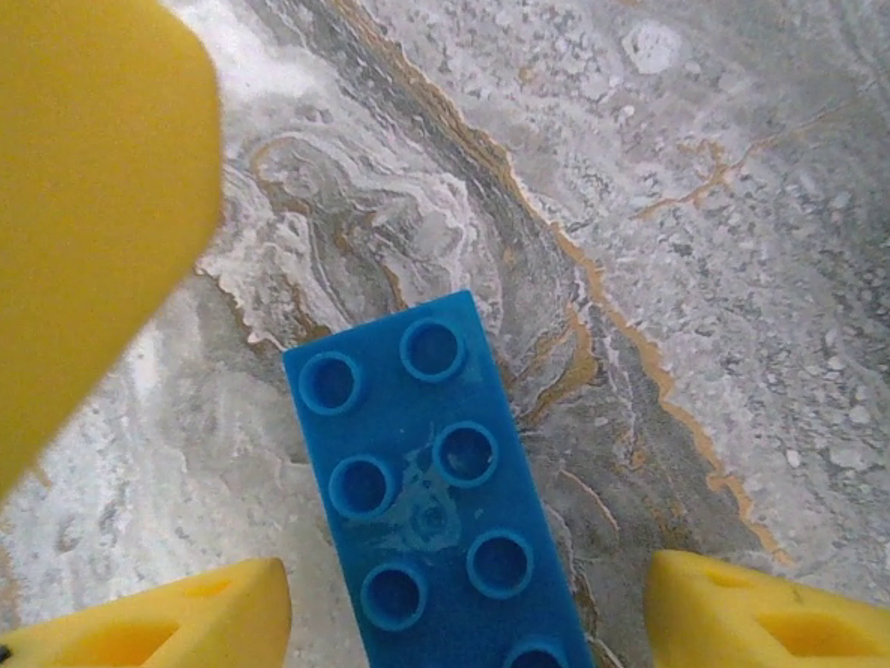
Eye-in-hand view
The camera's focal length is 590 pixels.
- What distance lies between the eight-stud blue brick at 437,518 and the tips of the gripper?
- 16 mm
